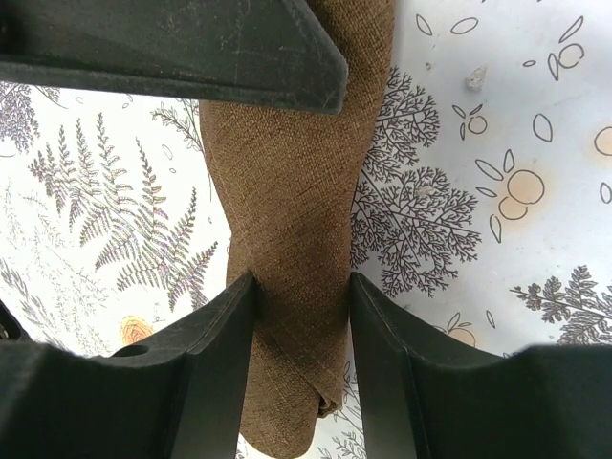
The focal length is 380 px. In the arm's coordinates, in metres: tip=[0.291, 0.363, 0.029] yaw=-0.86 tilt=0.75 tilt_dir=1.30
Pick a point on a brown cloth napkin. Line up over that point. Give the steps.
Brown cloth napkin: pixel (283, 166)
Spot straight below the gripper: (302, 282)
Gap right in the picture ~ 0.002 m
Gap up in the picture ~ 0.046 m
Picture right, in the arm's axes = (cos(yaw), sin(yaw)) = (cos(-0.86), sin(-0.86)) = (0.652, -0.758)
Picture up, in the arm's axes = (-sin(yaw), cos(yaw)) = (0.758, 0.652)
Move = gap right * picture right + gap up * picture up = 0.002 * (0.652, -0.758) + 0.046 * (0.758, 0.652) = (0.036, 0.028) m
Goal = tip + move = (0.291, 0.363) + (0.036, 0.028) = (0.327, 0.391) m
Distance to move = sqrt(0.036**2 + 0.028**2) = 0.046 m
Lined up before moving (within 0.02 m)? 0.046 >= 0.02, so no
